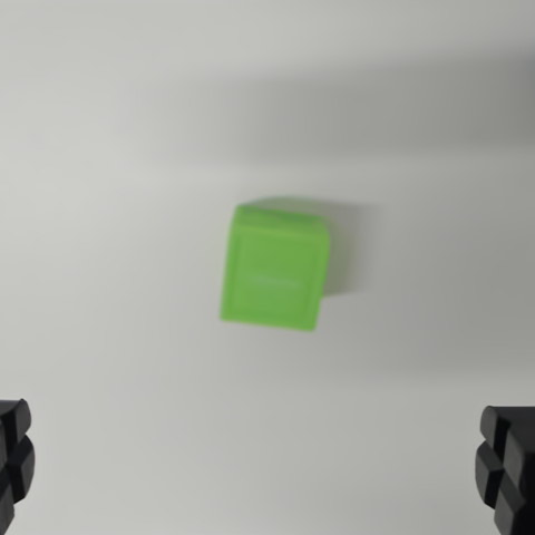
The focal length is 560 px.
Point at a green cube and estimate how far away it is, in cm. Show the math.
Pixel: (279, 250)
Opposite edges: (227, 261), (326, 274)
Size in the image = sqrt((326 - 227)^2 + (274 - 261)^2) = 100 px
Physical size ≈ 5.3 cm
Distance = focal length * physical size / size in the image = 560 * 5.3 / 100 = 29.7 cm
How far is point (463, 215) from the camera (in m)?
0.345
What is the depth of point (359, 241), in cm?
35.0
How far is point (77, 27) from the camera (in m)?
0.317
